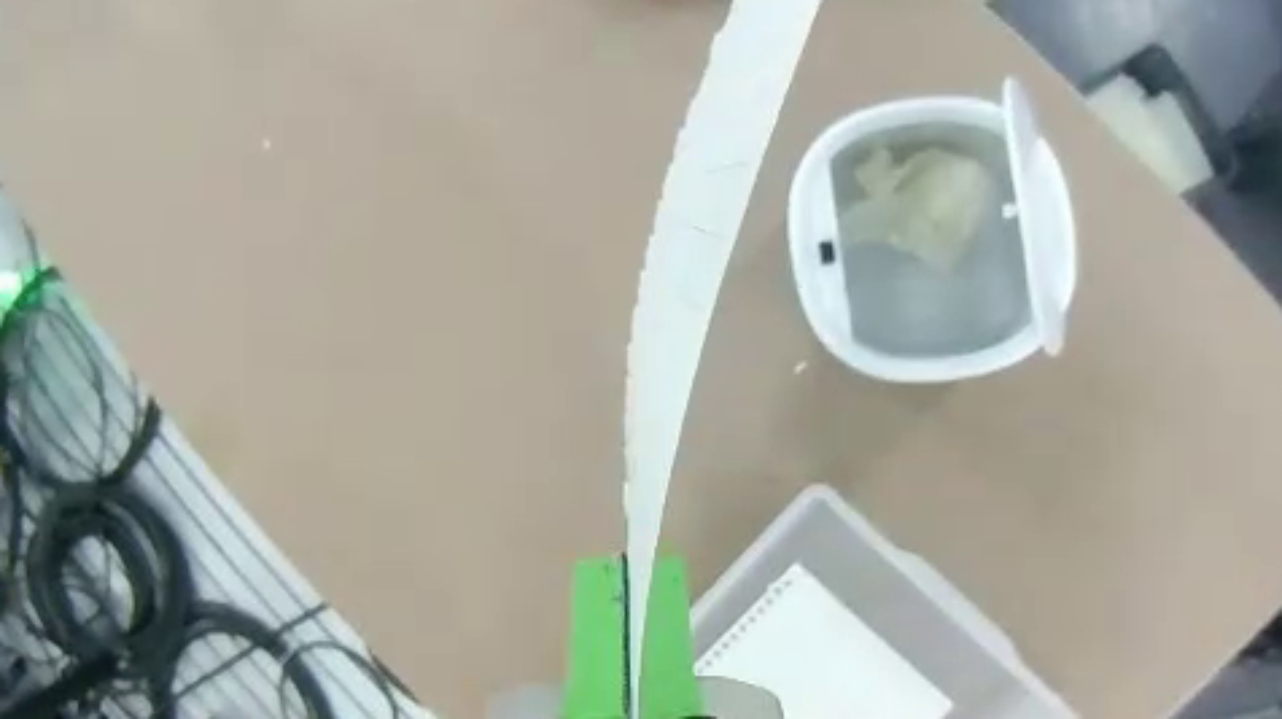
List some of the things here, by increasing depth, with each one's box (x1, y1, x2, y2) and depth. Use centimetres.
crumpled paper: [840, 145, 997, 272]; 54.7 cm
white trash bin: [786, 81, 1077, 382]; 55.6 cm
black cable coil: [24, 487, 194, 681]; 84.8 cm

